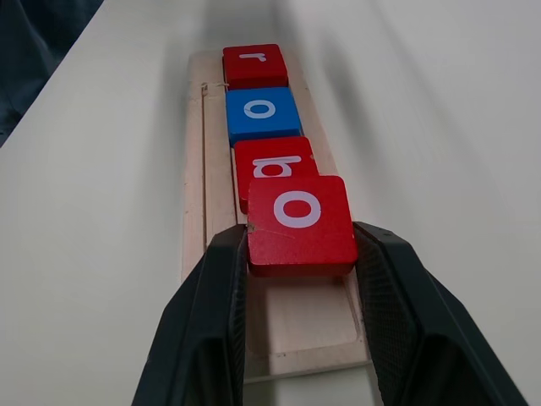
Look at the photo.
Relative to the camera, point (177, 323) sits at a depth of 0.062 meters.
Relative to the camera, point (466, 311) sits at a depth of 0.064 meters.
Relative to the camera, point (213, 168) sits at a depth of 0.136 meters.
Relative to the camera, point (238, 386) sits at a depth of 0.068 meters.
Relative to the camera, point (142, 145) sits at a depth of 0.158 meters.
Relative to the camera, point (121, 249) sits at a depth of 0.123 meters.
